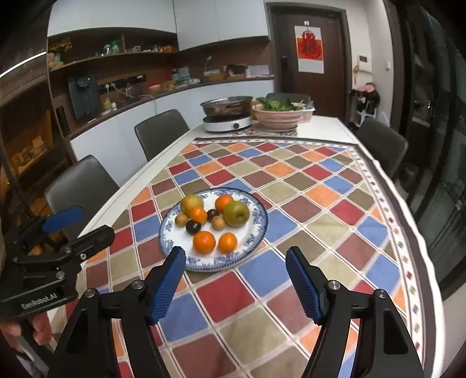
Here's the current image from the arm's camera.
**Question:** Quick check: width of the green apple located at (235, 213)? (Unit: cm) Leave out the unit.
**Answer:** 4.9

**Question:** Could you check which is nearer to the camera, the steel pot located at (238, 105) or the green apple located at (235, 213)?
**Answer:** green apple

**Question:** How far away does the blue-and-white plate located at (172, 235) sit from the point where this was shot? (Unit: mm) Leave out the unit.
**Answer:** 337

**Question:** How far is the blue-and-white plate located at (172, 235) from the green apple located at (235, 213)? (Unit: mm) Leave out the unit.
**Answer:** 135

